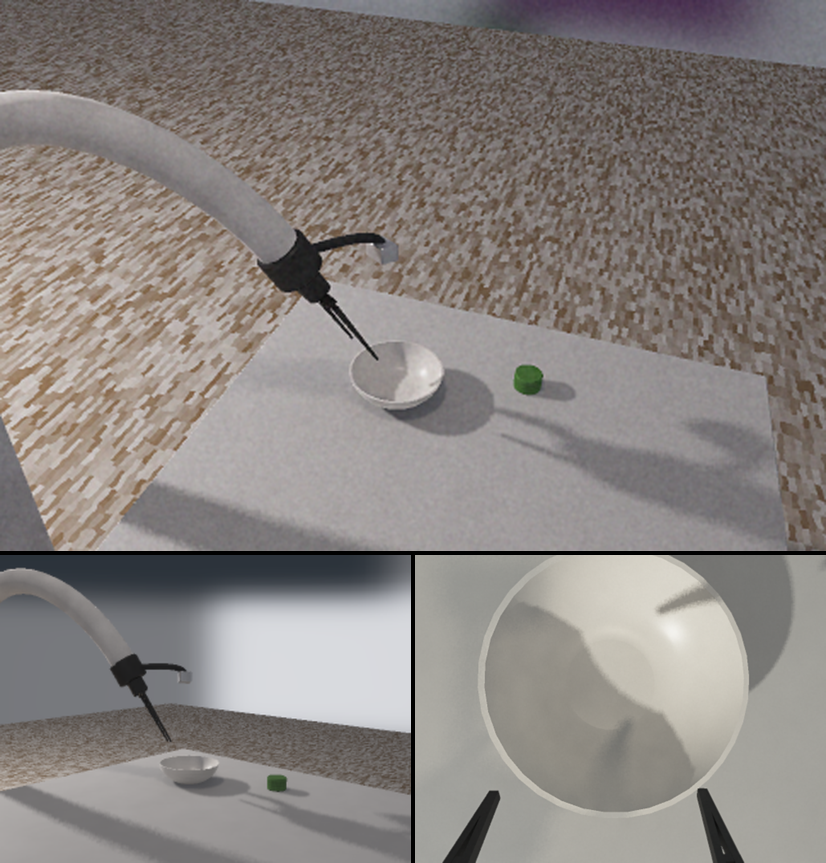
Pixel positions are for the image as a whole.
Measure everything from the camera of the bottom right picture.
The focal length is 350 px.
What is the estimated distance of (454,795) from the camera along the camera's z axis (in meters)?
0.205

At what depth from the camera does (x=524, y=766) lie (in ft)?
0.579

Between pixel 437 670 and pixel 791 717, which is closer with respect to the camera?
pixel 437 670

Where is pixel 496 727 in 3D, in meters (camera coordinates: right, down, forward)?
(-0.060, 0.009, 0.170)

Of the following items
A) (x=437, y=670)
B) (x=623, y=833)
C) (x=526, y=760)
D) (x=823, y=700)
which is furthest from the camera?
(x=823, y=700)

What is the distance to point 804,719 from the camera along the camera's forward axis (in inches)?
9.60

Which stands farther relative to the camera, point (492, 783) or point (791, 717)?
point (791, 717)

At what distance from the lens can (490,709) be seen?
0.169 meters

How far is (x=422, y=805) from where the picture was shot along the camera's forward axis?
0.202 m

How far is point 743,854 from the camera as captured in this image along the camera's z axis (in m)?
0.239

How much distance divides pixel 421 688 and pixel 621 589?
0.127 metres

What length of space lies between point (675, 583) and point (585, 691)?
0.079 meters

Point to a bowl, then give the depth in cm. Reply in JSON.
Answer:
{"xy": [613, 681], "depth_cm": 21.5}

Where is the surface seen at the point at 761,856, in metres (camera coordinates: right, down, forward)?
(0.096, 0.101, 0.242)

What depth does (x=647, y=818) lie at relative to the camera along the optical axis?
0.743 feet

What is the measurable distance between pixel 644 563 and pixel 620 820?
0.152 m

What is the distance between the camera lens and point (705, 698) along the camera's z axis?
0.689ft

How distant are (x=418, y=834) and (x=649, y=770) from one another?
137 mm
